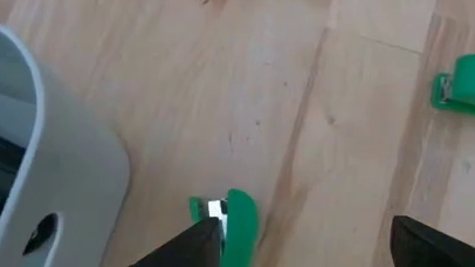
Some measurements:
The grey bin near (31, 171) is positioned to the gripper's left.
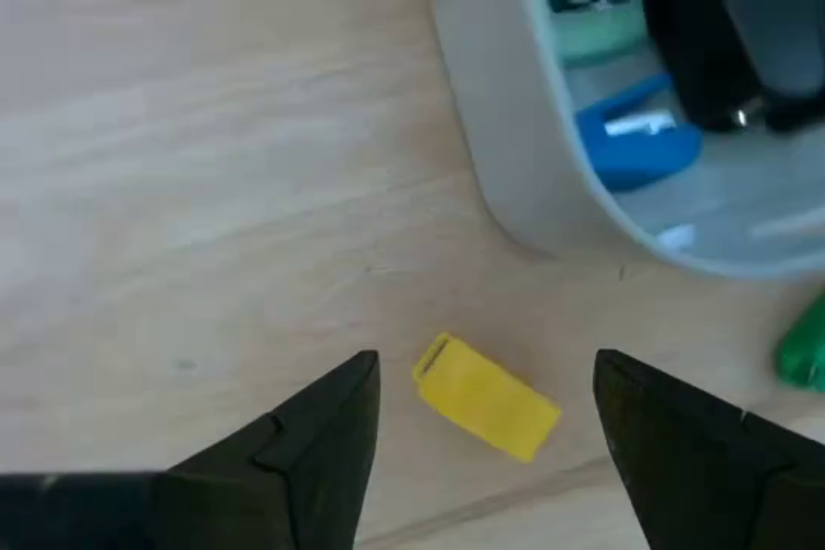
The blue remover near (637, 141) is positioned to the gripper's right.
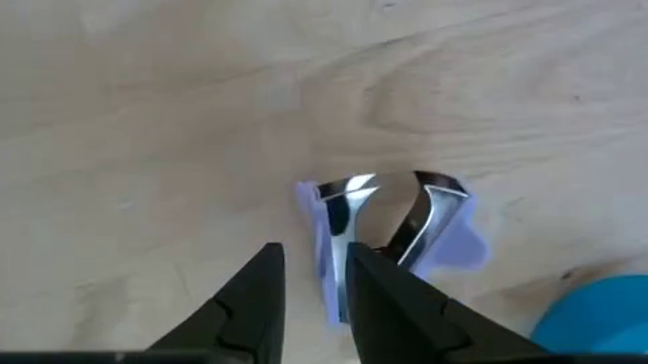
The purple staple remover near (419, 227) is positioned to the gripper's right.
